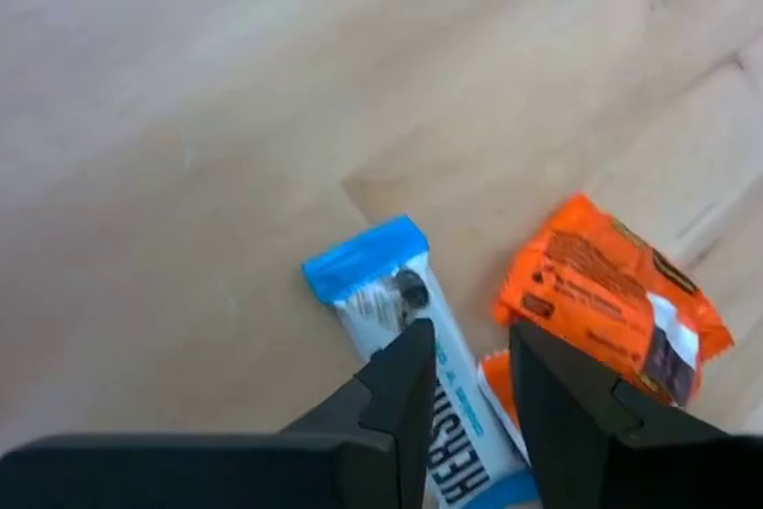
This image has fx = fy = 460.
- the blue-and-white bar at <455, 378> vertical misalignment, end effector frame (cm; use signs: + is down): +2
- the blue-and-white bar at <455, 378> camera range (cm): 13
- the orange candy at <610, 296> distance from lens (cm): 14
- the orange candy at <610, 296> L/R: right
